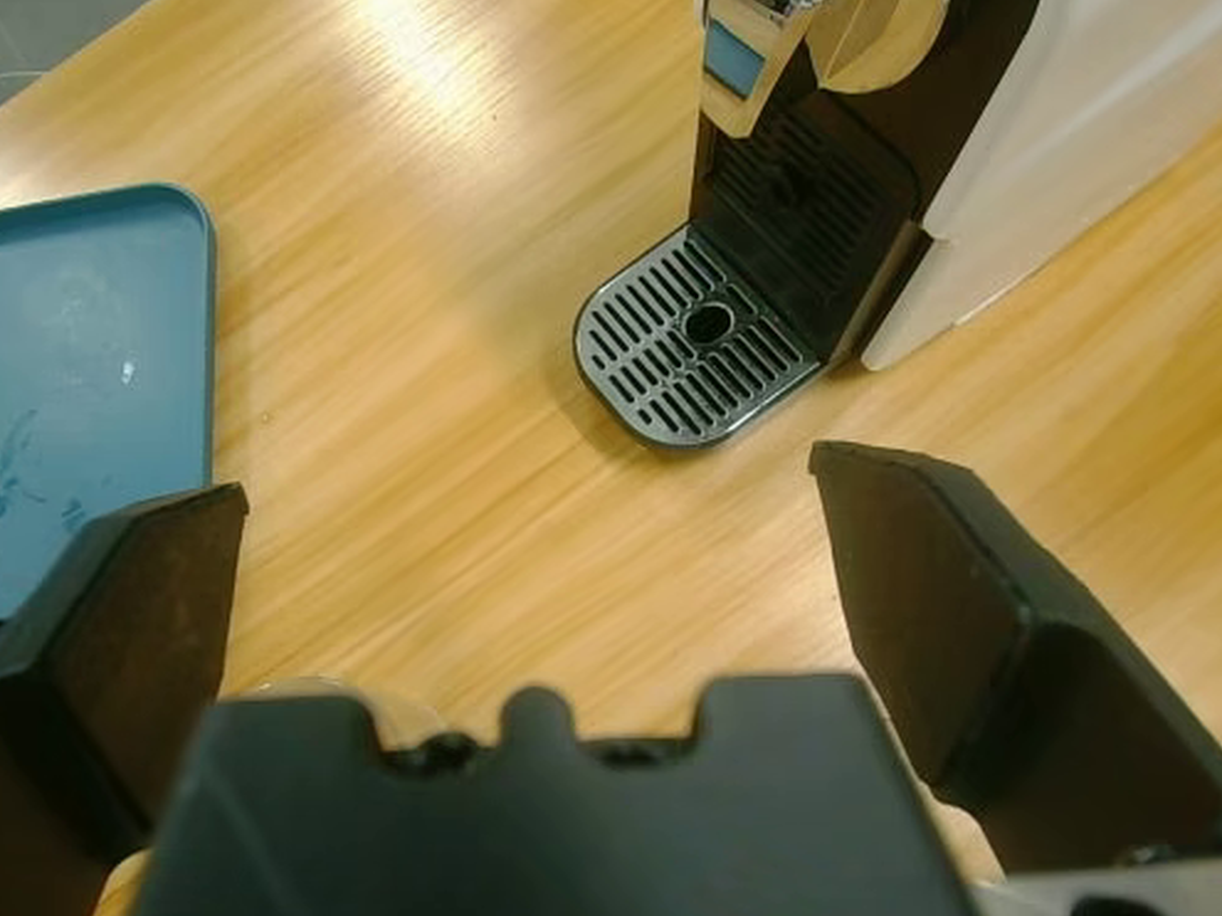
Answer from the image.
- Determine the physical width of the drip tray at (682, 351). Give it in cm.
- Looks like 7.5 centimetres.
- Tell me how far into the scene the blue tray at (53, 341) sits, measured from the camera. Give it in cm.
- It's roughly 36.3 centimetres from the lens.
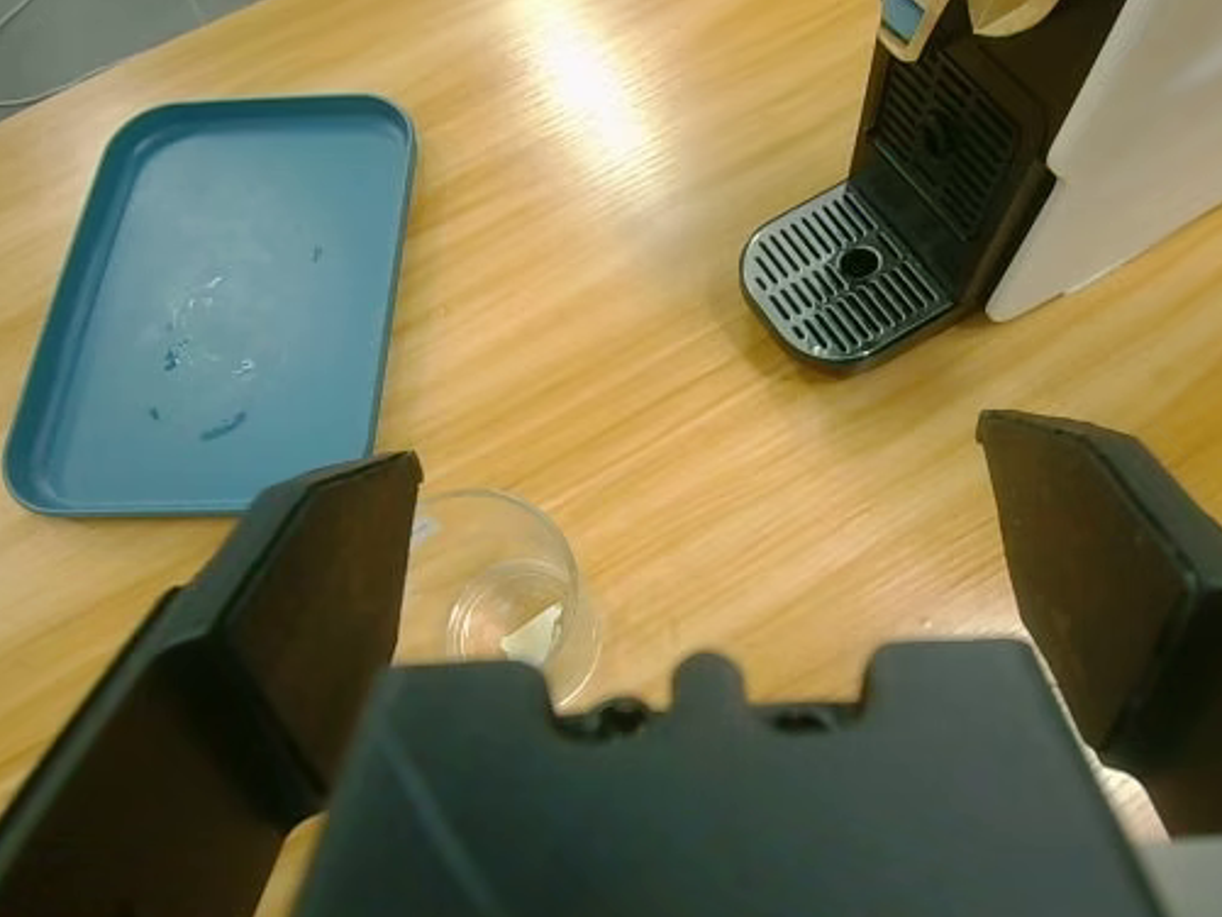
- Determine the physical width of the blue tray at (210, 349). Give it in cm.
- Looks like 17.3 centimetres.
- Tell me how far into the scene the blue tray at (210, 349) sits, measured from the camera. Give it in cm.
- It's roughly 35.5 centimetres from the lens.
